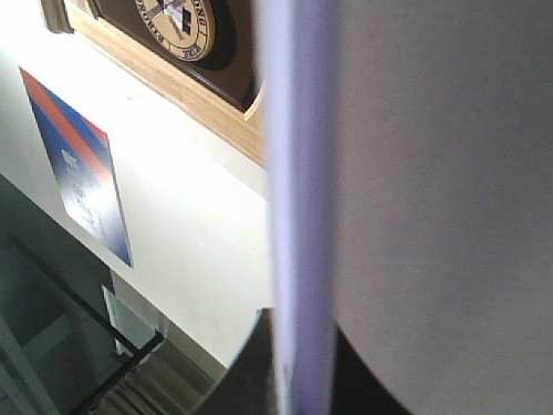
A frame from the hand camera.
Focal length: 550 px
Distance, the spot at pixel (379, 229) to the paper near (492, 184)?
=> Approximately 4.9 in.
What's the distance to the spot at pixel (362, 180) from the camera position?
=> Approximately 20.1 in.
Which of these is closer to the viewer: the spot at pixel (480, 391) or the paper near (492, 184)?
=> The paper near (492, 184).
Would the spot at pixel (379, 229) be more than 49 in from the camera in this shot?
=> No.
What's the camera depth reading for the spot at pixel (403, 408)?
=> Approximately 3.0 in.
